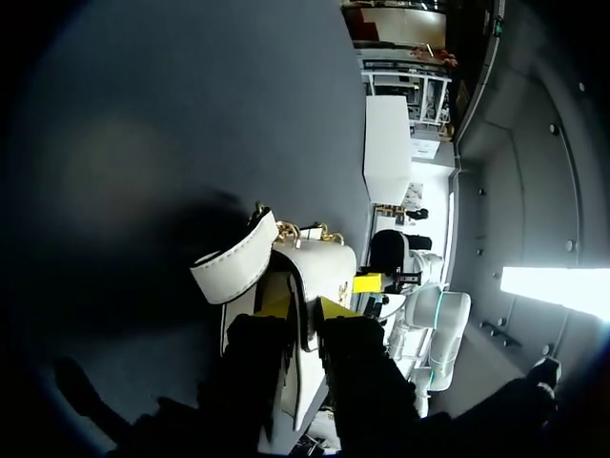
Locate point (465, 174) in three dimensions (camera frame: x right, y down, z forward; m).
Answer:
(4.134, -1.371, 3.827)

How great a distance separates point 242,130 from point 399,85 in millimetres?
3455

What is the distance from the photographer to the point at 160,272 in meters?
0.08

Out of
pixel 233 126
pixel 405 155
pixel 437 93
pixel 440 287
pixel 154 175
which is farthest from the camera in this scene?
pixel 437 93

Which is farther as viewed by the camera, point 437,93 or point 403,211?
point 403,211

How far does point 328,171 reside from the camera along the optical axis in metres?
0.29

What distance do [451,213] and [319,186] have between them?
5789 millimetres

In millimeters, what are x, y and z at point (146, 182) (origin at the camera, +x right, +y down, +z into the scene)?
(-70, -20, 67)

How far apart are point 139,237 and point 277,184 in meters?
0.12

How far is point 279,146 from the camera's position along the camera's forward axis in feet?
0.54

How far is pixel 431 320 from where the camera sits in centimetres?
36.7

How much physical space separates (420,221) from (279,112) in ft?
18.71

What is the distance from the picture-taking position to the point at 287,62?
0.486 feet

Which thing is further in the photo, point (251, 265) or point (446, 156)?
point (446, 156)

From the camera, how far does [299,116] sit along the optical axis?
18.9 centimetres

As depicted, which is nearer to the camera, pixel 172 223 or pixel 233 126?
pixel 172 223

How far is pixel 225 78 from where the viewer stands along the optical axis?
0.09 m

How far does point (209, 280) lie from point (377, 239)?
1.116 ft

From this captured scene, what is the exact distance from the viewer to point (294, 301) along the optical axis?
107mm

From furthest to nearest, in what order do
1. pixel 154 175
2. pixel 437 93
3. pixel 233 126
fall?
pixel 437 93 > pixel 233 126 > pixel 154 175

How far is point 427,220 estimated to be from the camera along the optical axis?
4805 mm

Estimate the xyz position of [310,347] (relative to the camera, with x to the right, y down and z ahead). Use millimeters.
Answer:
(3, 71, 104)

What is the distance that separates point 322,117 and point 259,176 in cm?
16.2
